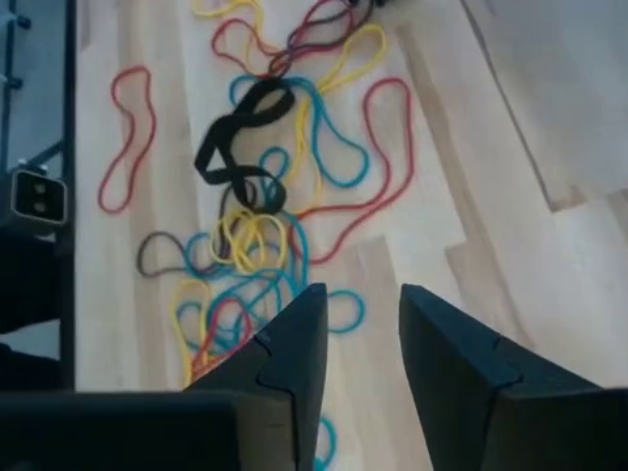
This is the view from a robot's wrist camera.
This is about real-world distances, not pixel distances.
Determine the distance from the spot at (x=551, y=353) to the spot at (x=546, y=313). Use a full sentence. The estimated distance from the spot at (x=546, y=313) to the spot at (x=551, y=353) is 0.8 inches.
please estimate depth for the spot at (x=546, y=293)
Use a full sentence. In this image, the depth of the spot at (x=546, y=293) is roughly 8.1 inches.
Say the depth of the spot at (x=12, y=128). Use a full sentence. From where the picture was taken, the spot at (x=12, y=128) is about 88.5 inches away.
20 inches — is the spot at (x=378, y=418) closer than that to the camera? Yes
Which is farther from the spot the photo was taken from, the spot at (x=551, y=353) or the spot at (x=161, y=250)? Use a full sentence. Of the spot at (x=551, y=353) and the spot at (x=161, y=250), the one sitting further away is the spot at (x=161, y=250).
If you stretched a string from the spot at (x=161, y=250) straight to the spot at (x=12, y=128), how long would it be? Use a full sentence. The spot at (x=12, y=128) lies at a distance from the spot at (x=161, y=250) of about 97.0 inches.
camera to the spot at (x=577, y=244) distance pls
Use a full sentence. Looking through the camera, the spot at (x=577, y=244) is about 8.0 inches away.
